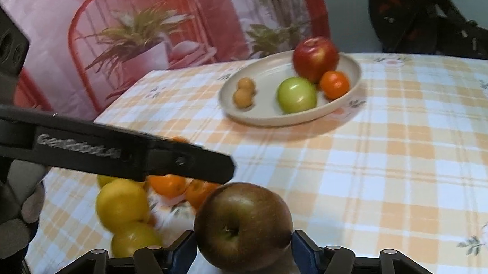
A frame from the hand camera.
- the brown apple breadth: 52 millimeters
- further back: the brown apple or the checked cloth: the checked cloth
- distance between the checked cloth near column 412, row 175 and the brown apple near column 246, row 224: 161 millimeters
